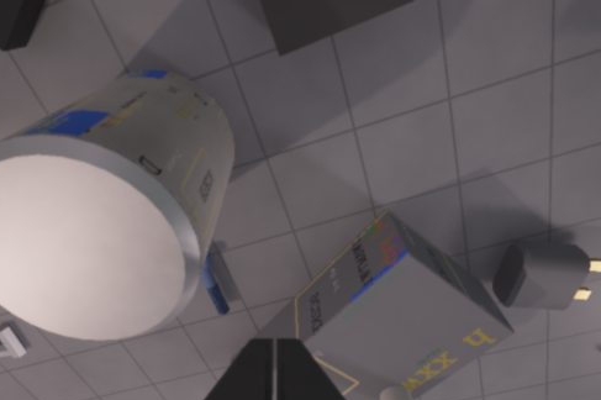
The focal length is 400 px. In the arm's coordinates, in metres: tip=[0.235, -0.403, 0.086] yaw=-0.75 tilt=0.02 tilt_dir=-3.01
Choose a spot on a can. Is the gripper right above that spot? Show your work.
Can: pixel (103, 208)
Spot straight below the gripper: (278, 186)
Error right in the image ≈ -0.048 m
Error up in the image ≈ 0.043 m (measured parallel to the ground, though from here the point appears below the landing spot)
Image right, in the arm's axes = (cos(yaw), sin(yaw)) = (cos(-0.75), sin(-0.75)) = (0.732, -0.682)
Image up, in the arm's axes = (-sin(yaw), cos(yaw)) = (0.682, 0.732)
Move = error right * image right + error up * image up = -0.048 * (0.732, -0.682) + 0.043 * (0.682, 0.732) = (-0.006, 0.064) m
Goal = tip + move = (0.235, -0.403) + (-0.006, 0.064) = (0.229, -0.339) m
Length of the move = sqrt((-0.006)^2 + 0.064^2) = 0.064 m
Lined up (within 0.02 m)? 0.064 >= 0.02, so no
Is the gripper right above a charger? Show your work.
Charger: pixel (542, 275)
Spot straight below the gripper: (278, 186)
Error right in the image ≈ 0.152 m
Error up in the image ≈ -0.043 m
Image right, in the arm's axes = (cos(yaw), sin(yaw)) = (cos(-0.75), sin(-0.75)) = (0.732, -0.682)
Image up, in the arm's axes = (-sin(yaw), cos(yaw)) = (0.682, 0.732)
Move = error right * image right + error up * image up = 0.152 * (0.732, -0.682) + (-0.043) * (0.682, 0.732) = (0.082, -0.135) m
Goal = tip + move = (0.235, -0.403) + (0.082, -0.135) = (0.317, -0.538) m
Length of the move = sqrt(0.082^2 + (-0.135)^2) = 0.158 m
Lined up (within 0.02 m)? 0.158 >= 0.02, so no
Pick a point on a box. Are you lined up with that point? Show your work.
Box: pixel (388, 319)
Spot straight below the gripper: (278, 186)
Error right in the image ≈ 0.059 m
Error up in the image ≈ -0.056 m
Image right, in the arm's axes = (cos(yaw), sin(yaw)) = (cos(-0.75), sin(-0.75)) = (0.732, -0.682)
Image up, in the arm's axes = (-sin(yaw), cos(yaw)) = (0.682, 0.732)
Move = error right * image right + error up * image up = 0.059 * (0.732, -0.682) + (-0.056) * (0.682, 0.732) = (0.005, -0.081) m
Goal = tip + move = (0.235, -0.403) + (0.005, -0.081) = (0.240, -0.484) m
Length of the move = sqrt(0.005^2 + (-0.081)^2) = 0.081 m
Lined up (within 0.02 m)? 0.081 >= 0.02, so no
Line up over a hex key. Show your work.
Hex key: pixel (0, 348)
Spot straight below the gripper: (278, 186)
Error right in the image ≈ -0.198 m
Error up in the image ≈ -0.125 m
Image right, in the arm's axes = (cos(yaw), sin(yaw)) = (cos(-0.75), sin(-0.75)) = (0.732, -0.682)
Image up, in the arm's axes = (-sin(yaw), cos(yaw)) = (0.682, 0.732)
Move = error right * image right + error up * image up = -0.198 * (0.732, -0.682) + (-0.125) * (0.682, 0.732) = (-0.230, 0.044) m
Goal = tip + move = (0.235, -0.403) + (-0.230, 0.044) = (0.005, -0.359) m
Length of the move = sqrt((-0.230)^2 + 0.044^2) = 0.234 m
Lined up to begin with (within 0.02 m)? 0.234 >= 0.02, so no
